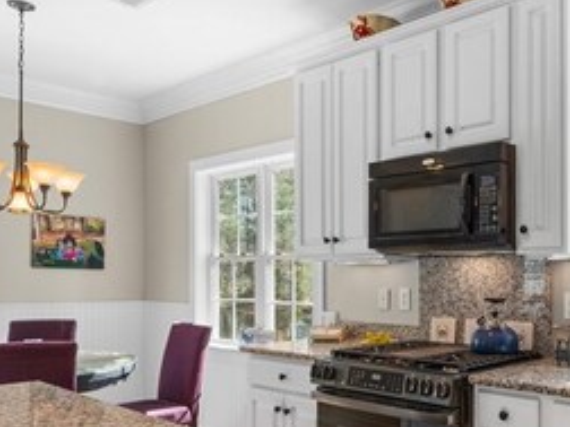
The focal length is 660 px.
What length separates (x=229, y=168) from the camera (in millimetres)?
5012

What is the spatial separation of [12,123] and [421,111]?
338cm

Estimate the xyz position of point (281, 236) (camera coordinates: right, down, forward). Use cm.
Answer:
(0, 16, 462)

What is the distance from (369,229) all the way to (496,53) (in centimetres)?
100

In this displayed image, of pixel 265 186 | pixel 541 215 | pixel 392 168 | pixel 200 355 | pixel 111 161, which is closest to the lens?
pixel 541 215

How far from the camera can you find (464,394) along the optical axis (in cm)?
234

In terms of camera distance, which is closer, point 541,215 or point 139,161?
point 541,215

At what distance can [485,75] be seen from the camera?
2805 millimetres

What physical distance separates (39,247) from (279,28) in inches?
98.3

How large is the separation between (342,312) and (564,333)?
1.55 metres

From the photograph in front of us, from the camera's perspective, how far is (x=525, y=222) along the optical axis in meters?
2.61

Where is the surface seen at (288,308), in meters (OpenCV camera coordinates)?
(0.04, 0.65, 4.52)

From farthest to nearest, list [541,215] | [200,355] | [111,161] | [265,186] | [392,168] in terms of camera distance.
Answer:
1. [111,161]
2. [265,186]
3. [200,355]
4. [392,168]
5. [541,215]

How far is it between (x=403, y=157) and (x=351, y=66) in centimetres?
63

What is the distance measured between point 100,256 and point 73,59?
4.90 feet

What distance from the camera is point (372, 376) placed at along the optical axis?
2656 millimetres

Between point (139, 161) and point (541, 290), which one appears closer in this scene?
point (541, 290)

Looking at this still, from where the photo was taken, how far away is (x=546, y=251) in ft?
8.35

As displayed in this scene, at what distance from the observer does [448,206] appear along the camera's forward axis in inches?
111

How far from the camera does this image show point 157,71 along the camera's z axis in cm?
509

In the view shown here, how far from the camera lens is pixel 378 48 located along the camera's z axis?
332 centimetres

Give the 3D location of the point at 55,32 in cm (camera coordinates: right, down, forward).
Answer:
(-126, -102, 446)

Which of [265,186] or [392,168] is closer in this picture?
[392,168]
